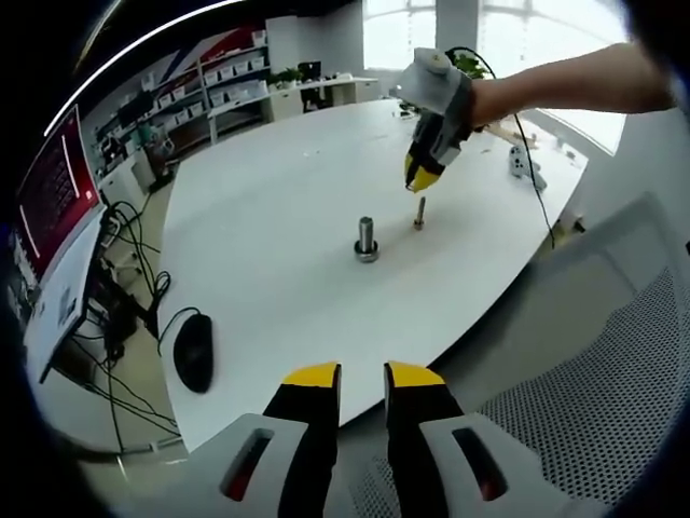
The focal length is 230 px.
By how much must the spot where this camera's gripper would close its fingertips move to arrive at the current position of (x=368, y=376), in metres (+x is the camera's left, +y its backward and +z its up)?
(-0.013, -0.111, -0.077)

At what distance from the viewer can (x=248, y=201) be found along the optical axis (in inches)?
18.49

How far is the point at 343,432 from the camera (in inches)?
7.77

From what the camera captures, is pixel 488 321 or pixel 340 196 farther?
pixel 340 196

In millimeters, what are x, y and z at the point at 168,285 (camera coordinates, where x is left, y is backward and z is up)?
(362, -322, -43)

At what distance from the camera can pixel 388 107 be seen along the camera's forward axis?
101.7 centimetres

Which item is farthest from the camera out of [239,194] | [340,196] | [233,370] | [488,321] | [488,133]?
[488,133]

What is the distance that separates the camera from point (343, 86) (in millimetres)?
2952

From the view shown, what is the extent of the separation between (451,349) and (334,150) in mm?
600

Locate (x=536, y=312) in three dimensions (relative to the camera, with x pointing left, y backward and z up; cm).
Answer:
(-27.3, -26.6, -7.6)

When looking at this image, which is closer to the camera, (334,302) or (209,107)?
(334,302)

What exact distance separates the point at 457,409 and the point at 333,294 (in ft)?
0.826

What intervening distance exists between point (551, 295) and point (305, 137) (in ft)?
2.768

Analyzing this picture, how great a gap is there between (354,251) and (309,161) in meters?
0.367

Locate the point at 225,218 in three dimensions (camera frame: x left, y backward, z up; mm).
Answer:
(292, -436, 97)

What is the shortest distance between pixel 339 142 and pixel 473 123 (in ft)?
1.746

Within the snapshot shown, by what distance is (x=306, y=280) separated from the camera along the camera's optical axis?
32.3 centimetres

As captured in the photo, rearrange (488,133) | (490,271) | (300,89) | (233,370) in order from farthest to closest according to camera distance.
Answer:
(300,89), (488,133), (490,271), (233,370)

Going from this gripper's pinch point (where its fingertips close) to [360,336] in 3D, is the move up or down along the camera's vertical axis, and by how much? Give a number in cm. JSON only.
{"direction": "down", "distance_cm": 3.9}

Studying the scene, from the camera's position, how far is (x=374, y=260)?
339 millimetres

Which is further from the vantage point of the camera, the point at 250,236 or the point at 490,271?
the point at 250,236

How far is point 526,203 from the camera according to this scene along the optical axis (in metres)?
0.442

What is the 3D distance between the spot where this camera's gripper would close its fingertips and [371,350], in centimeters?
14.2

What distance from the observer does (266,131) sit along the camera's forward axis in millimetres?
852

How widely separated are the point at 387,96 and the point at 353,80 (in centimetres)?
66.8

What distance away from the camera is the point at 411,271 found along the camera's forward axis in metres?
0.325

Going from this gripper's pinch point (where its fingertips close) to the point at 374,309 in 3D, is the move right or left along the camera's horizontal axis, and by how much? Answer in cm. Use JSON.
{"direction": "right", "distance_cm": 2.3}
